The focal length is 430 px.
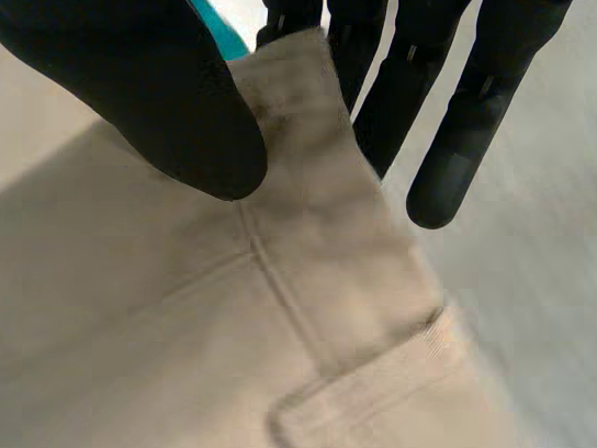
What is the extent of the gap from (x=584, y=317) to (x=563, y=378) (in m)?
0.07

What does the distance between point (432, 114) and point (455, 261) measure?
249 millimetres

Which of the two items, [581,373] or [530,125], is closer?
[581,373]

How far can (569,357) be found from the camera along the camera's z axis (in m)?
0.50

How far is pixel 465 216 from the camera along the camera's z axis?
614 mm

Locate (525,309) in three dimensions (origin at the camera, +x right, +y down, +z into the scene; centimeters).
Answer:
(28.3, 10.6, 53.8)

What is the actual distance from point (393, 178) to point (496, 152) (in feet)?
0.51

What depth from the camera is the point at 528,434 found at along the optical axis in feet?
1.62

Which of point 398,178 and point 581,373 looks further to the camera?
point 398,178

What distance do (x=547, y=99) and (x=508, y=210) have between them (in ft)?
0.58

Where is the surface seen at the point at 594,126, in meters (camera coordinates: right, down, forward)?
(0.394, -0.130, 0.567)

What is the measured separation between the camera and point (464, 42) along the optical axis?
71.1 cm

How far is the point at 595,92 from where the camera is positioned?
1.904ft

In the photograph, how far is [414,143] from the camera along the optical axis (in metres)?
0.70

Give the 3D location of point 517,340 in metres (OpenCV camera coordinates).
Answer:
(0.269, 0.144, 0.531)

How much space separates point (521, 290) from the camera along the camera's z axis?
0.55m

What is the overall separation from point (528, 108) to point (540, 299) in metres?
0.28

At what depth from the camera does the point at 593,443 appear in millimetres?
464

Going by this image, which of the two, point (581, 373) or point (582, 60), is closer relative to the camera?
point (581, 373)

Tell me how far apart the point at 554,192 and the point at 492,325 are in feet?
0.64

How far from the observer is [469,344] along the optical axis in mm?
558
